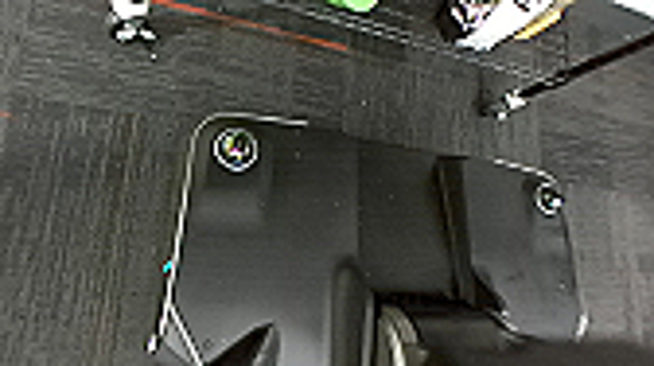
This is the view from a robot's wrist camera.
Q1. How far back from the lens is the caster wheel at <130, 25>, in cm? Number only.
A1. 61.8

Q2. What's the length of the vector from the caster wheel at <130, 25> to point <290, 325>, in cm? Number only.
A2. 58.5

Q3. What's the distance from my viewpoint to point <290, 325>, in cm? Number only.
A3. 41.0

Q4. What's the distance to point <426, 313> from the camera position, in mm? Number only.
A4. 409

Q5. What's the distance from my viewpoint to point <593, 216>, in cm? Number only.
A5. 105.8

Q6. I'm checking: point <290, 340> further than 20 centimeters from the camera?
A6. yes

